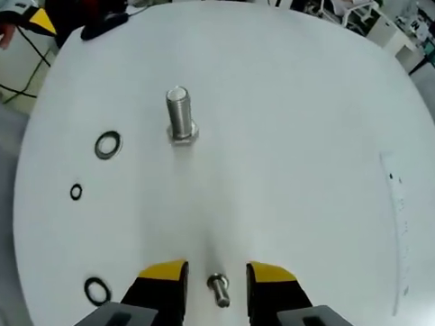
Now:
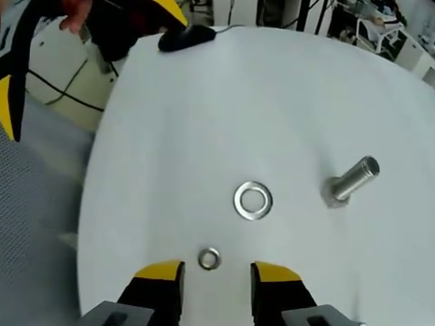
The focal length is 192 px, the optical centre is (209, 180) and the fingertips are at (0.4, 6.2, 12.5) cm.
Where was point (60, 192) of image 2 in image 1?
[4, 164]
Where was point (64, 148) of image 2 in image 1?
[7, 131]
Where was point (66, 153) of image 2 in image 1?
[8, 135]
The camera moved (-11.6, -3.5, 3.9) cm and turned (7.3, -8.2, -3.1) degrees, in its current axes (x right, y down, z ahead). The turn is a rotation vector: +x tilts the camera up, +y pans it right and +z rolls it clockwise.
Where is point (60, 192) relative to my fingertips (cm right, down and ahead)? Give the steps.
Same point in image 1: (4, 164)
Lens distortion: too large to triangulate
Depth by eye: about 17.1 cm
Right of the camera: about -17.0 cm
Down from the camera: about 1.3 cm
Offset = (right, down, depth) - fingertips = (-17.0, 1.3, 17.1) - (0.4, 6.2, 12.5) = (-17.4, -4.9, 4.6) cm
Would the fingertips close on that exact spot? no
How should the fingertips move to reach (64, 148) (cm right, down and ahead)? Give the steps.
Same point in image 1: (7, 131)
Lens distortion: too large to triangulate
Depth by eye: about 18.2 cm
Right of the camera: about -17.7 cm
Down from the camera: about -4.0 cm
Offset = (right, down, depth) - fingertips = (-17.7, -4.0, 18.2) - (0.4, 6.2, 12.5) = (-18.1, -10.2, 5.7) cm
Would the fingertips close on that exact spot? no
